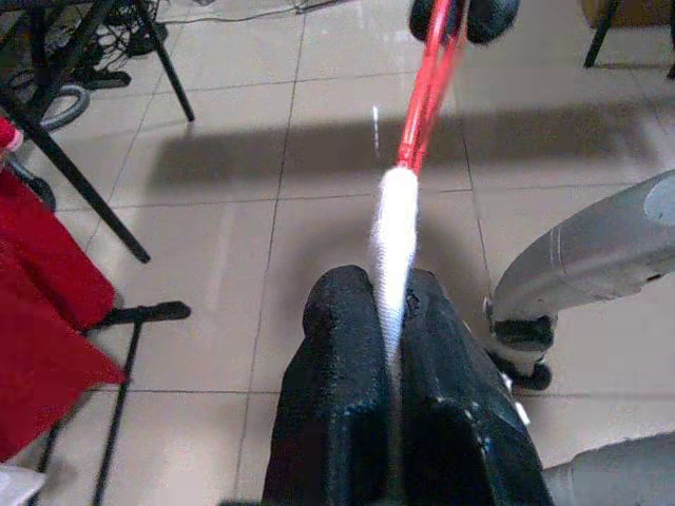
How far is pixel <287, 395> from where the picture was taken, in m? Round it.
around 0.07 m
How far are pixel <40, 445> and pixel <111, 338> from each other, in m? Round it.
around 0.26 m
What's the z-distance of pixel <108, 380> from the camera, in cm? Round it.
around 88 cm
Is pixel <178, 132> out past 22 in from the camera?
yes
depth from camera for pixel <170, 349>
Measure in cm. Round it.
around 102 cm
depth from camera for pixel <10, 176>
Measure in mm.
around 667 mm
